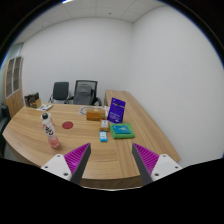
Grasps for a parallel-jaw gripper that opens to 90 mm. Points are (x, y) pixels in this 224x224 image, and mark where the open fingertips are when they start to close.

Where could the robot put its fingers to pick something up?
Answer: [[98, 137], [107, 137]]

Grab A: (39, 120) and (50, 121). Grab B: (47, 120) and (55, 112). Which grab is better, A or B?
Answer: A

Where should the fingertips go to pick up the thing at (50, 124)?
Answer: [[41, 123], [51, 117]]

